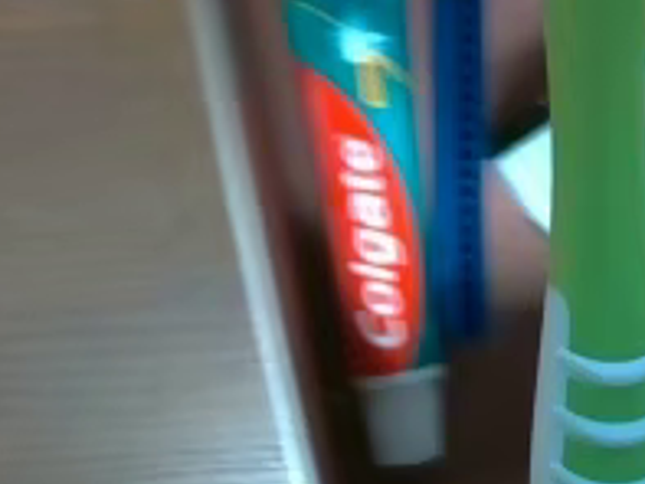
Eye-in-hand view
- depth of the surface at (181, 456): 27.0 centimeters.
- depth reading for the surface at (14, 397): 26.8 centimeters.
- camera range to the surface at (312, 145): 25.6 centimeters.
